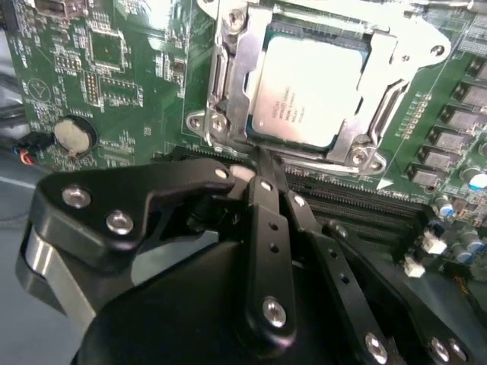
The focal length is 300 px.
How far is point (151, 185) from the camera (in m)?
0.086
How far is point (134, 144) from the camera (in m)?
0.169
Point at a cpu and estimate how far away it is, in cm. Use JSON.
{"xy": [308, 90], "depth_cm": 13.0}
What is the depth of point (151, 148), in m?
0.169
